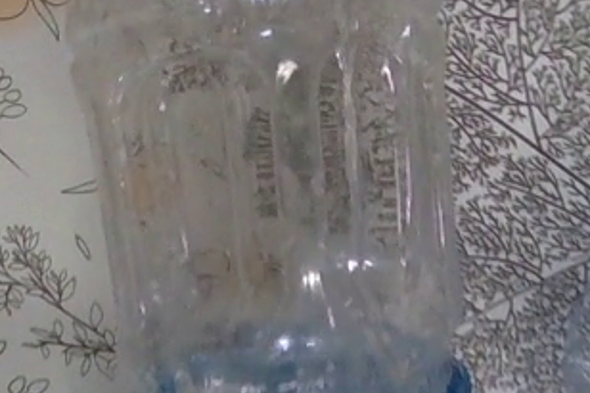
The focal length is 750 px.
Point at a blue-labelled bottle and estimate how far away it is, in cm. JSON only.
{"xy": [259, 66], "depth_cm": 15.1}
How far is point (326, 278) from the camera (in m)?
0.157
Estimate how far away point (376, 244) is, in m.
0.160
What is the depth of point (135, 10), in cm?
15.3
